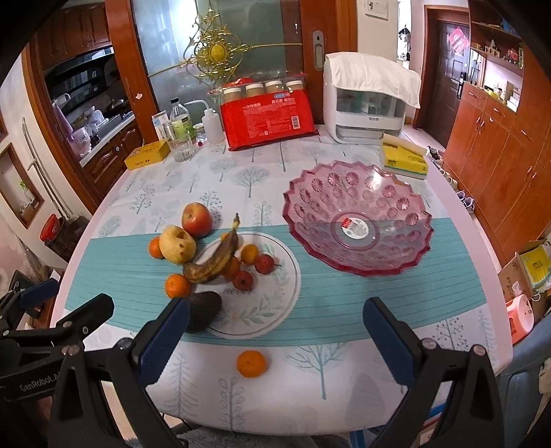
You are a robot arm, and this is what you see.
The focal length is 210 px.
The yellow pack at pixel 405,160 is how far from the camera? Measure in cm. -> About 45.6 cm.
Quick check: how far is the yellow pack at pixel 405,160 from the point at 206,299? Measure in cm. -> About 55.8 cm.
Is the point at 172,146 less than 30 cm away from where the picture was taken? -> No.
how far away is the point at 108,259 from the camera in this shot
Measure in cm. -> About 39.7 cm.
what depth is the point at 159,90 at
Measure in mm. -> About 591 mm.
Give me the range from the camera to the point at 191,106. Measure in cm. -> About 61.4 cm.
